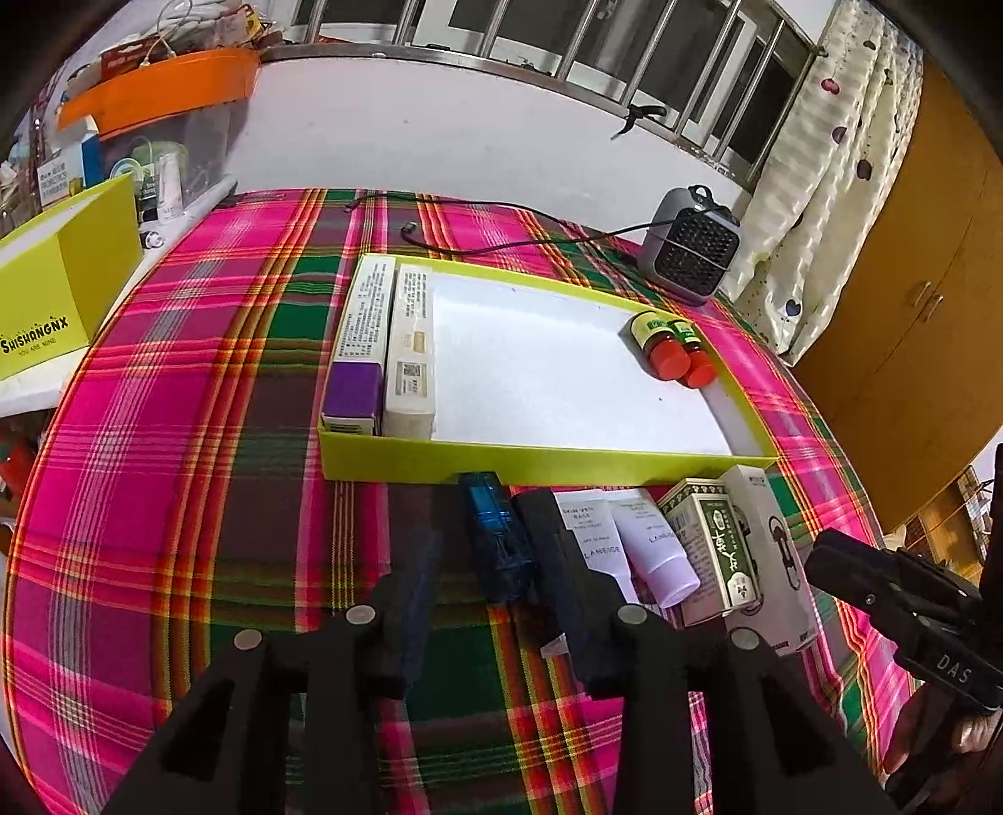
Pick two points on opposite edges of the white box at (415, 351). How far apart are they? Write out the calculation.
Physical size ≈ 2.2 cm
Edge pixels: (387, 349), (433, 353)
Size in pixels = √((433 − 387)² + (353 − 349)²) = 46 px
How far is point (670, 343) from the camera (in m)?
0.261
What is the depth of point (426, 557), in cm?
9.9
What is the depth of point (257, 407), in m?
0.170
